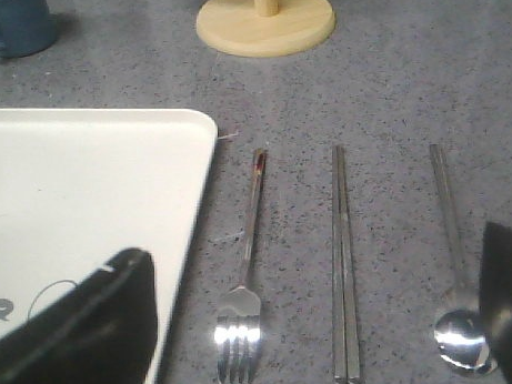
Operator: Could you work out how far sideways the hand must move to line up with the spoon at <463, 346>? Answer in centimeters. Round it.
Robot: 8 centimeters to the right
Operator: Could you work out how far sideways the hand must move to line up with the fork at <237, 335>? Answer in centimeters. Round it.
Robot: 4 centimeters to the left
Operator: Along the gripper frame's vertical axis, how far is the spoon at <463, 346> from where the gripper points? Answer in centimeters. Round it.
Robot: 14 centimeters down
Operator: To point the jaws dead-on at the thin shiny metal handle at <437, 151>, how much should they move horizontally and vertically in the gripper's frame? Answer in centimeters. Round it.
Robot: 9 centimeters to the right and 9 centimeters down
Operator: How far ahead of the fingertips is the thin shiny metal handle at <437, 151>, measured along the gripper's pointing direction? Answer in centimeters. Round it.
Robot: ~30 centimeters
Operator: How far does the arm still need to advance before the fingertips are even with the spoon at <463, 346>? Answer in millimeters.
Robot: ~142 millimeters
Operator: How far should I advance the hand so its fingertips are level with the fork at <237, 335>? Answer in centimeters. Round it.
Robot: ~14 centimeters
